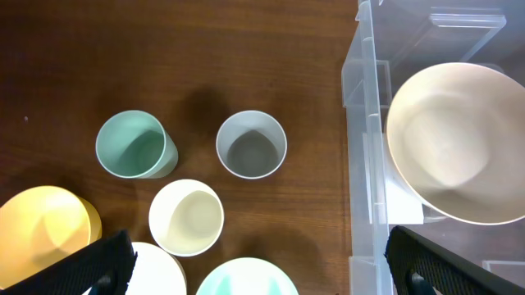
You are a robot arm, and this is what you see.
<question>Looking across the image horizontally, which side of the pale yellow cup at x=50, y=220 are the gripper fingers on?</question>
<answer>Right</answer>
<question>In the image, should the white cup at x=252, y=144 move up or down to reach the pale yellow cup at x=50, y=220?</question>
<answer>Down</answer>
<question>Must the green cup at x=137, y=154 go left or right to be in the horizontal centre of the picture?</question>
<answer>Right</answer>
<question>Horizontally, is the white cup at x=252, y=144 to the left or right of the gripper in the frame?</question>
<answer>Left</answer>
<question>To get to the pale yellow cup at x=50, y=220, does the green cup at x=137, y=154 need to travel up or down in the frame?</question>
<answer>Down</answer>
